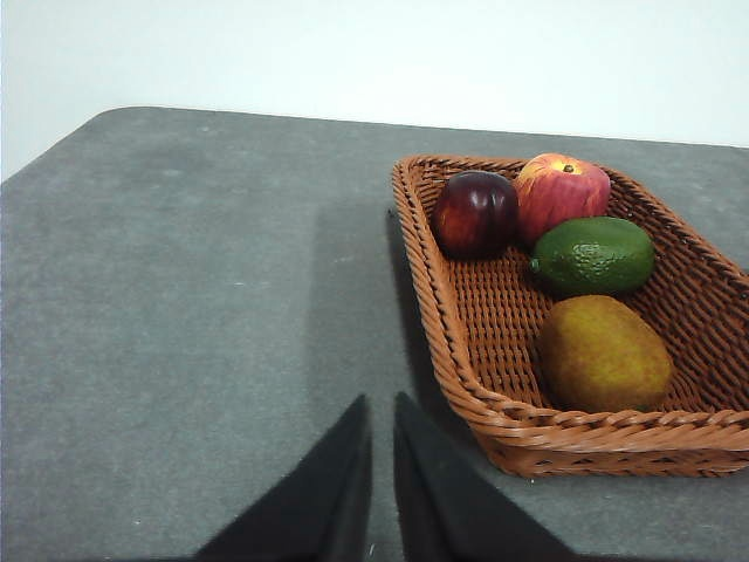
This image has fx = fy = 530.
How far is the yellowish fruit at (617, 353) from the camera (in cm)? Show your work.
Actual size ≈ 6.3 cm
Edge pixels: (539, 355), (667, 352)
Size in the image = √((667 - 539)² + (355 - 352)²) = 128 px
Depth = focal length · actual size / size in the image = 530 · 6.3 / 128 = 26.1 cm
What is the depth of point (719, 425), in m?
0.205
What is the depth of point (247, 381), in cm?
28.8
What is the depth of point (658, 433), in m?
0.202
